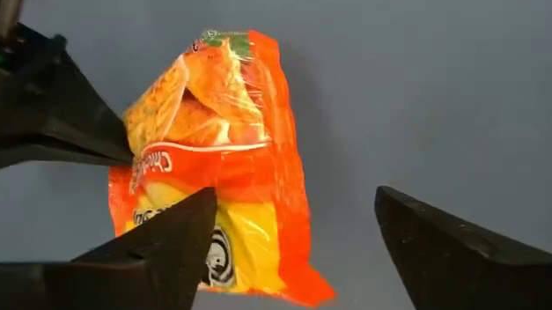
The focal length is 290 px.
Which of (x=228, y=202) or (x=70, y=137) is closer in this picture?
(x=228, y=202)

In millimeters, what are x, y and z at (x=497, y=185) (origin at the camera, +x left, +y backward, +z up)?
(-98, -126, -13)

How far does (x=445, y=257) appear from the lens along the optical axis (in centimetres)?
7.3

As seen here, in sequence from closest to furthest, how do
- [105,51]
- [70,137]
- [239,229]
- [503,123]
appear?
[239,229], [503,123], [70,137], [105,51]

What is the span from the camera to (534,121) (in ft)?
0.399

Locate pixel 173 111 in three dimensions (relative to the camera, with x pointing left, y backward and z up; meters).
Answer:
(0.045, -0.126, 0.019)

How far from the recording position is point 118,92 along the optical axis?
0.205 meters

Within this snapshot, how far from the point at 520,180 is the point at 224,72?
134 millimetres

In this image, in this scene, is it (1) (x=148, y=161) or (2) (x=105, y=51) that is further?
(2) (x=105, y=51)

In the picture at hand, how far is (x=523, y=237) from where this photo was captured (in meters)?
0.122

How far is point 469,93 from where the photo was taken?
0.130m

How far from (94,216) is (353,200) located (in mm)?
186

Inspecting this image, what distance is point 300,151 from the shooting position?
15.7cm

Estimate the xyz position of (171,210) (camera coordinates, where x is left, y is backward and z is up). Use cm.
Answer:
(3.0, -8.3, -1.6)

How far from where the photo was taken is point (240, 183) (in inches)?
4.18

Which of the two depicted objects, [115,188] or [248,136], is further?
[115,188]

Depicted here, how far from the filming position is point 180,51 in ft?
0.611

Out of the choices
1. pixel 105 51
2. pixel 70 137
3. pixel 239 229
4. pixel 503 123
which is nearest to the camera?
pixel 239 229

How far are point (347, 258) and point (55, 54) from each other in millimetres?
180

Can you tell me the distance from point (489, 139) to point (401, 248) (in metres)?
0.075

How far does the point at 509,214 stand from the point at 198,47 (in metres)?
0.154

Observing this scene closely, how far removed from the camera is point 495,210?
12.6cm

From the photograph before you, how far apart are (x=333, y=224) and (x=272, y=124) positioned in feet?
0.228
